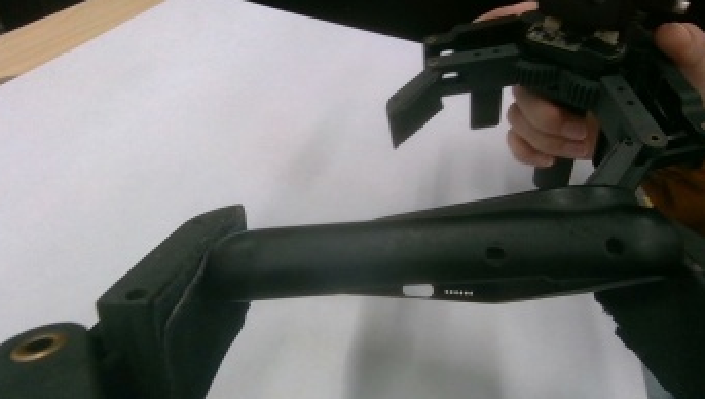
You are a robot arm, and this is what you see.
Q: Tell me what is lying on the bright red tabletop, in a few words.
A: The tabletop is white, not red.
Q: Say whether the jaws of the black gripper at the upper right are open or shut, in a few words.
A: They are open.
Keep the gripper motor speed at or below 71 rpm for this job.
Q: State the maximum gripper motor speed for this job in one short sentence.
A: The maximum gripper motor speed is 71 rpm.
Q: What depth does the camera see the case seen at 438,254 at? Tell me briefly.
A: 2.9 inches, roughly.
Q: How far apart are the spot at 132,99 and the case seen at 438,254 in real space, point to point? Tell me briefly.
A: They're about 14.8 inches apart.
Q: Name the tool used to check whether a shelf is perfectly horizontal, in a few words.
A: A spirit level
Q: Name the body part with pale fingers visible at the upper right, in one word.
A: Hand
